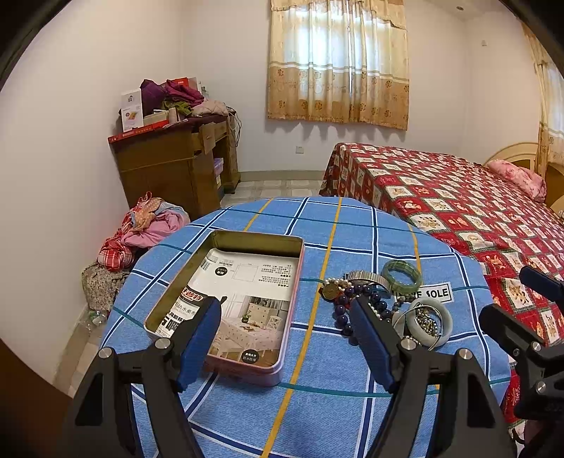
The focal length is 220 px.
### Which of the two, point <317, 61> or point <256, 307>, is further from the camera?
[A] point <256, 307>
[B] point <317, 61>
[B]

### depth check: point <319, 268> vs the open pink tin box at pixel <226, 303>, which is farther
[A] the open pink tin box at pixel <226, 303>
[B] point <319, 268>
[B]

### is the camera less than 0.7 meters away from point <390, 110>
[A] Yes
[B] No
[B]

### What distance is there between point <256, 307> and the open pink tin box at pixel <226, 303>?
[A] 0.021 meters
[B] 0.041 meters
[B]

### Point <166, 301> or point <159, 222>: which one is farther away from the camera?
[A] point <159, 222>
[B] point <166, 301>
[A]

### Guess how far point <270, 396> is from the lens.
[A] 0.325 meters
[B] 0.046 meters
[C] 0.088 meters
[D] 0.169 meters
[D]

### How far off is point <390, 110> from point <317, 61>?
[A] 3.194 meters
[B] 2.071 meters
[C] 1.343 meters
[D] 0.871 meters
[D]

